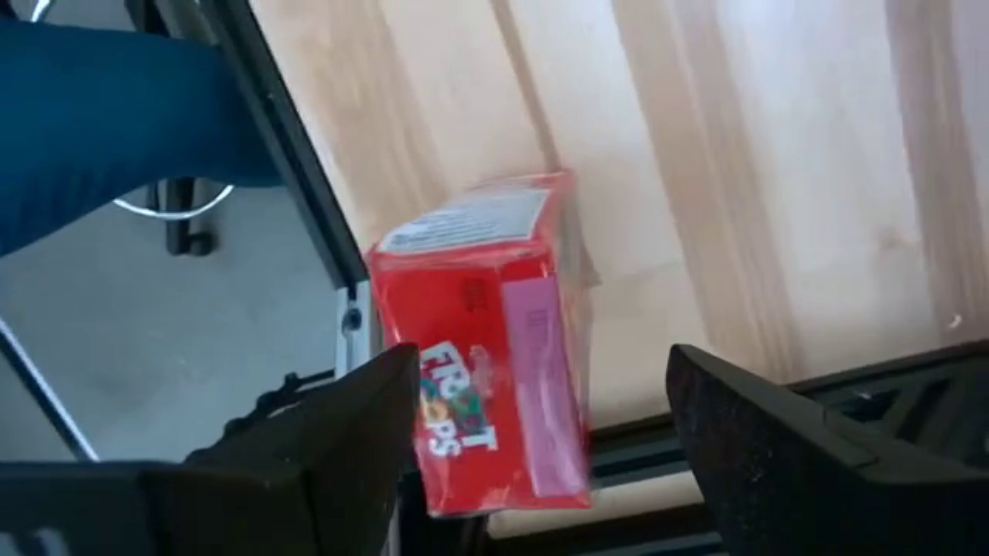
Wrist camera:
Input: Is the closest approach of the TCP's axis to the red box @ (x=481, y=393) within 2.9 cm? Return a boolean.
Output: true
